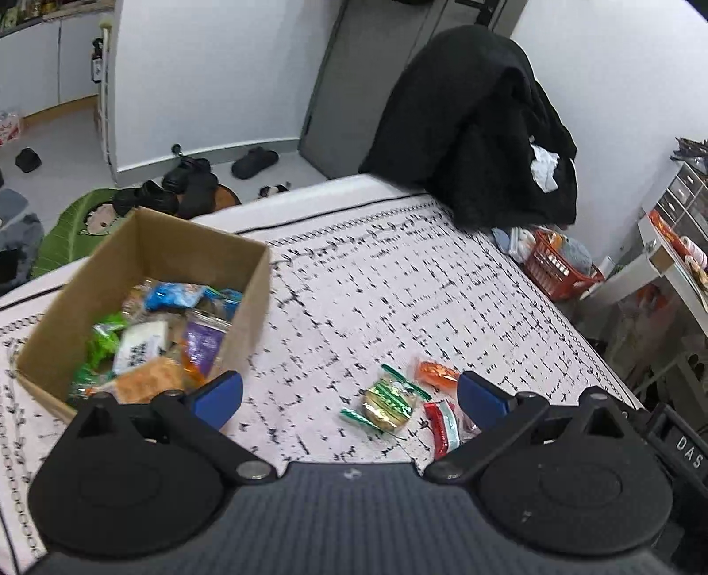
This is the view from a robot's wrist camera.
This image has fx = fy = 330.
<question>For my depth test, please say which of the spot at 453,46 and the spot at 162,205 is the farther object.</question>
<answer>the spot at 162,205</answer>
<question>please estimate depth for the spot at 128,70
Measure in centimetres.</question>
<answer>72.3 cm</answer>
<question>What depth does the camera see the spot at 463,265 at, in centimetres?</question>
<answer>48.8 cm</answer>
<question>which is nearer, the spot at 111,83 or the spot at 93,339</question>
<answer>the spot at 93,339</answer>
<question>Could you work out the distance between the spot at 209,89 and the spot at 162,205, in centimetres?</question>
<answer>50.2 cm</answer>
